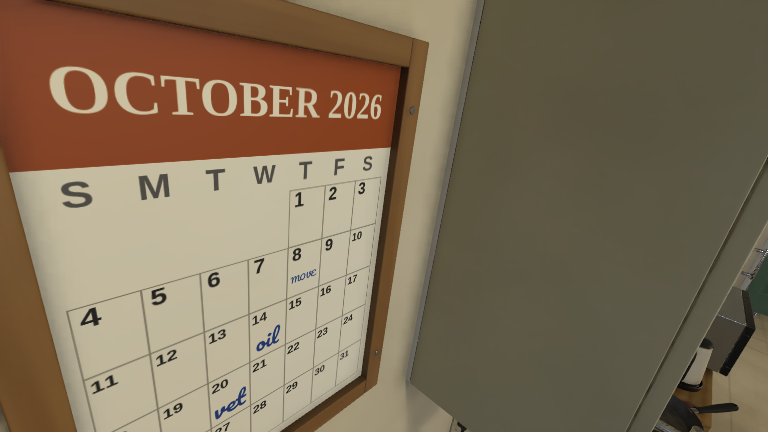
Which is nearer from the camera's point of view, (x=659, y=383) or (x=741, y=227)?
(x=741, y=227)

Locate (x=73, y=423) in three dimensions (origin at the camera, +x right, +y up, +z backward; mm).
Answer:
(-209, -140, -237)

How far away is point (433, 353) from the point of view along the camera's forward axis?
599 millimetres

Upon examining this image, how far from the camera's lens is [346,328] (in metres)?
0.451

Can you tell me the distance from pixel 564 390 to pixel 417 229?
28.3 cm

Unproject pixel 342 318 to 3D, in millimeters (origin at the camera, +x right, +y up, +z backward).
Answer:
(-52, -128, -437)

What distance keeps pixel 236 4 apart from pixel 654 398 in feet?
1.782

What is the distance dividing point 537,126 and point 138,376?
461mm

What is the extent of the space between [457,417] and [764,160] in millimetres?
522

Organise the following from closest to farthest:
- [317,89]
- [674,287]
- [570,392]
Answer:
[317,89], [674,287], [570,392]

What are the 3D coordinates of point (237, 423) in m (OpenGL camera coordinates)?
(-0.152, -0.215, -0.364)

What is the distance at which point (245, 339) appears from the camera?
13.20 inches

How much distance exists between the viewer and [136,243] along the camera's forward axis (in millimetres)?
239

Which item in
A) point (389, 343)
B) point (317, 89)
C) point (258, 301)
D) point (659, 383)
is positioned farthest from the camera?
point (389, 343)

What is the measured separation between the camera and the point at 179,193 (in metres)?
0.248

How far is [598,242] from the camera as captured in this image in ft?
1.301

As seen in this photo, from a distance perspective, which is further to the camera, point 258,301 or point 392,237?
point 392,237

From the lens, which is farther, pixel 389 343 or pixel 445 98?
pixel 389 343

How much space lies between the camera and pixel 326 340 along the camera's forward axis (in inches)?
16.86

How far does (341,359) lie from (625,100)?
444 mm

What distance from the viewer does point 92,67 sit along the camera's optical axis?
193mm

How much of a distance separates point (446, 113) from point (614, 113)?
0.192 meters

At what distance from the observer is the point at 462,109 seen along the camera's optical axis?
1.576 feet
